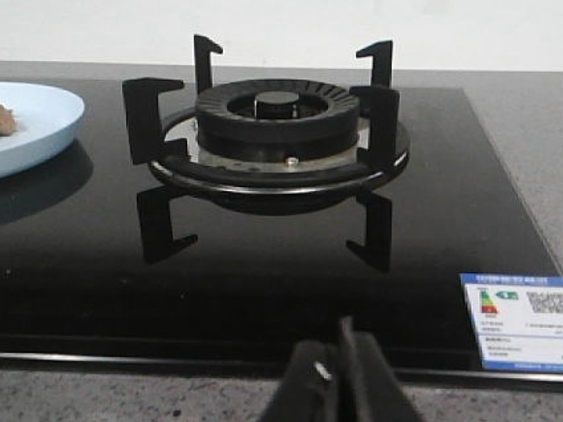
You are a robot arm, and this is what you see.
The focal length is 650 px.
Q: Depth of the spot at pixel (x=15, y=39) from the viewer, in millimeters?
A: 733 mm
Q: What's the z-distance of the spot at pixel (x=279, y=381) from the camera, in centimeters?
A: 23.6 cm
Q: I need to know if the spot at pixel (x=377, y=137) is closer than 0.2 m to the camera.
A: No
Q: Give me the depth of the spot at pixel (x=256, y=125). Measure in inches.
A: 15.6 in
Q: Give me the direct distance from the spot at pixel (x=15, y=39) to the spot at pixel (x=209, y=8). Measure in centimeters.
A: 21.6 cm
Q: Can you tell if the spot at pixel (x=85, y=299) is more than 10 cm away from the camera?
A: Yes
